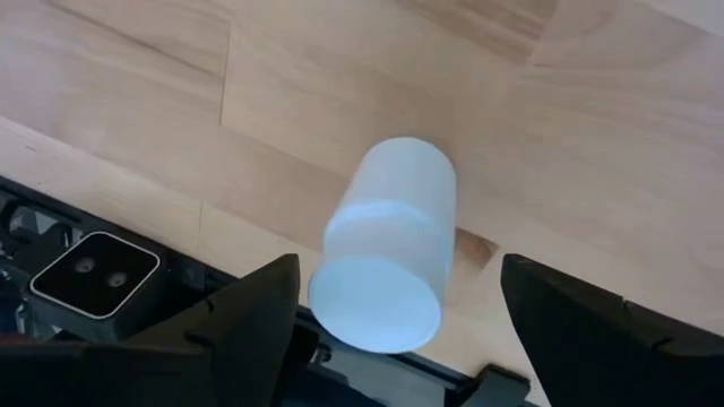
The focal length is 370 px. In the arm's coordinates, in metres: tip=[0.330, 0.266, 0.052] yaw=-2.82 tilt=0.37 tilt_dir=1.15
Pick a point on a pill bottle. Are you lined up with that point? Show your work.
Pill bottle: at (382, 251)
Going straight down, the gripper lands at: (398, 267)
Offset right in the image ≈ -0.003 m
Offset up in the image ≈ 0.018 m
Image right, in the arm's axes = (cos(yaw), sin(yaw)) = (cos(-2.82), sin(-2.82)) = (-0.949, -0.316)
Image up, in the arm's axes = (-sin(yaw), cos(yaw)) = (0.316, -0.949)
Move = offset right × image right + offset up × image up = -0.003 × (-0.949, -0.316) + 0.018 × (0.316, -0.949) = (0.009, -0.016) m
Goal = tip + move = (0.330, 0.266) + (0.009, -0.016) = (0.339, 0.250) m
Length of the move = √(0.009² + (-0.016)²) = 0.018 m
Lined up (within 0.02 m)? 0.018 < 0.02, so yes
